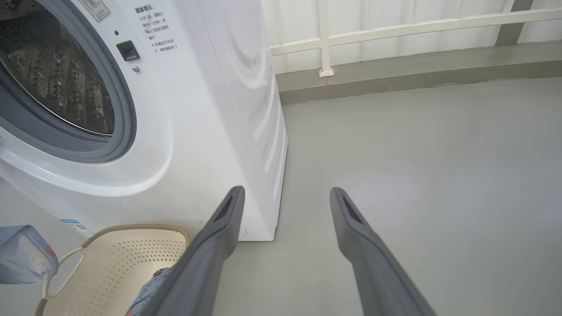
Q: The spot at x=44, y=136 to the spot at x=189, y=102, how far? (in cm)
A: 36.4 cm.
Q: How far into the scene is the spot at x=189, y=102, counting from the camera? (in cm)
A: 28.8 cm.
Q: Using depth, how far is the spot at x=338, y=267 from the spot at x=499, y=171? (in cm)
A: 53.0 cm.
